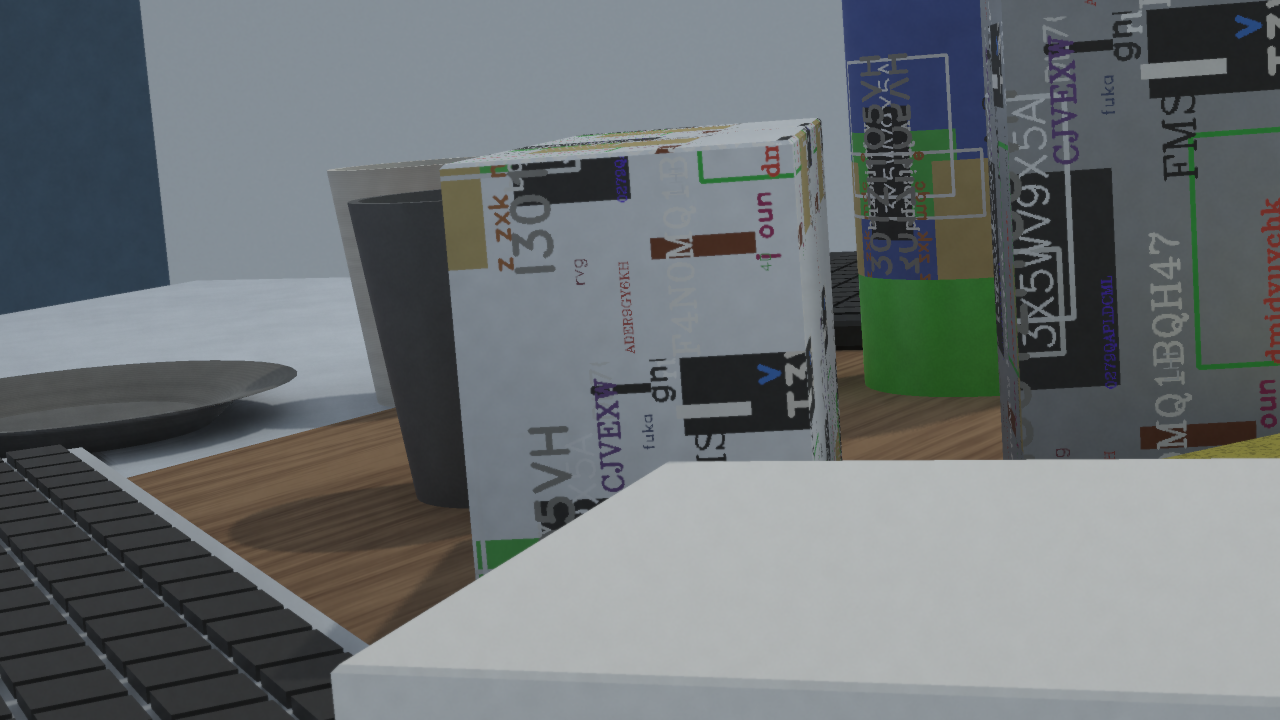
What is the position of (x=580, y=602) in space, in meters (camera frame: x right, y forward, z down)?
(-0.007, 0.249, 0.031)

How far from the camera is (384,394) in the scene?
742 mm

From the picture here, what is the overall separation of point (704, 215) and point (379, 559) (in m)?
0.174

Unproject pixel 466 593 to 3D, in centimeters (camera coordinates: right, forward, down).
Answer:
(-2.3, 25.8, 3.0)

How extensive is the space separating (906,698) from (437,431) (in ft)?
1.141

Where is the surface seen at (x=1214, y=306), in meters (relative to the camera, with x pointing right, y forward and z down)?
(0.129, 0.446, -0.012)

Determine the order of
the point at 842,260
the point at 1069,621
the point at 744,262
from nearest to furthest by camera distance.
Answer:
the point at 1069,621
the point at 744,262
the point at 842,260

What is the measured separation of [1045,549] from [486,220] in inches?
5.51

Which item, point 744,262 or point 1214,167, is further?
point 1214,167

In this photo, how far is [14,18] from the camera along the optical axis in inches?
125.81

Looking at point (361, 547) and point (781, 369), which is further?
point (361, 547)

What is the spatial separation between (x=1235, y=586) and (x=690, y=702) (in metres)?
0.069

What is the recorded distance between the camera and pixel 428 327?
0.534 meters

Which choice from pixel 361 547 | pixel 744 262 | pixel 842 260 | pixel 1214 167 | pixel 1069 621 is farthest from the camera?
pixel 842 260

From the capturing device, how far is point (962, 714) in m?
0.204

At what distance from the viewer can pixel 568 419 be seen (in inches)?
14.34

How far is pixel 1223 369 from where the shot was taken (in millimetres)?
447

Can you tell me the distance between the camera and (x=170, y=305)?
1.223 metres

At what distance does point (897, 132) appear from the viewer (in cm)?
66.5

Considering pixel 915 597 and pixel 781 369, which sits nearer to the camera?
pixel 915 597

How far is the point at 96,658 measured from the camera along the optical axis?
0.356 m

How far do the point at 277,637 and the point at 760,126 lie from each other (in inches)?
6.96

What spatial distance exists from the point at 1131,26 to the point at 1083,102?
0.064 feet
